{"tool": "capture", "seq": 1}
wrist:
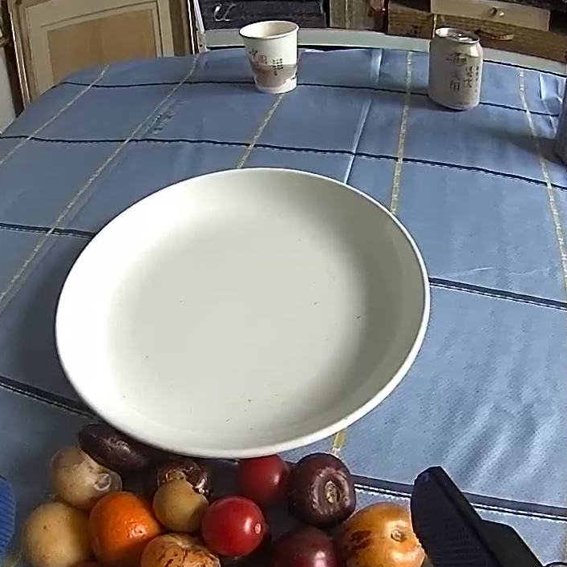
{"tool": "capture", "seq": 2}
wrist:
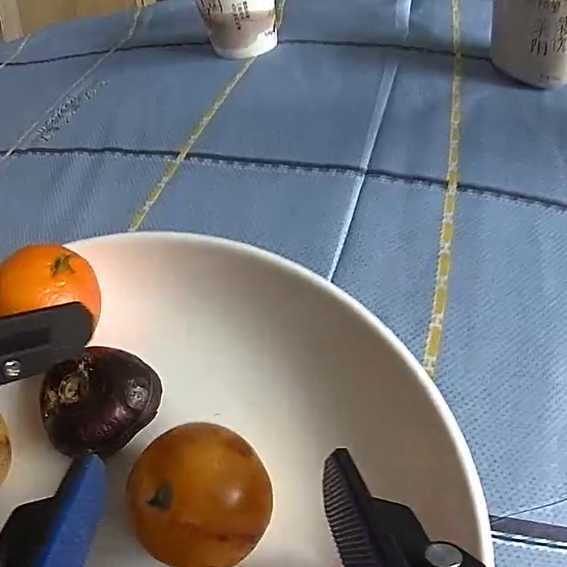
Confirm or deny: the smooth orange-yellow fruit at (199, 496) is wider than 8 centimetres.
no

